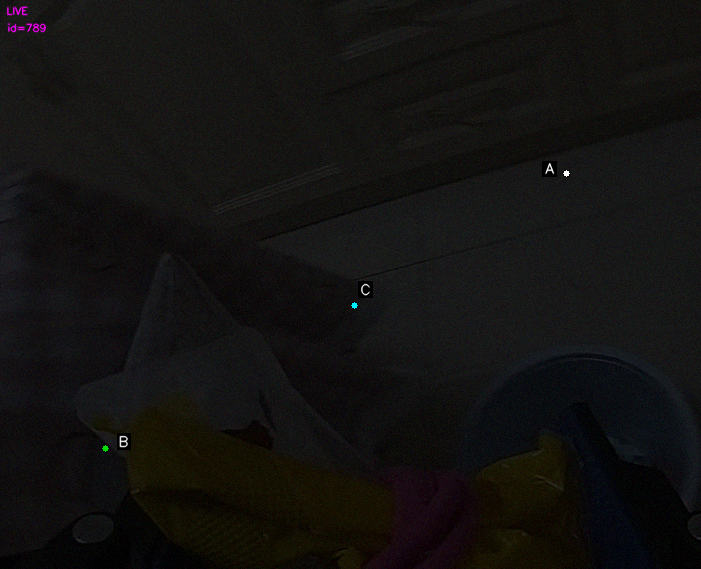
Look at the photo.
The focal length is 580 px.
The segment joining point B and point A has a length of 94 centimetres.
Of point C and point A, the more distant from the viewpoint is point A.
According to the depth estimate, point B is 22 centimetres from the camera.
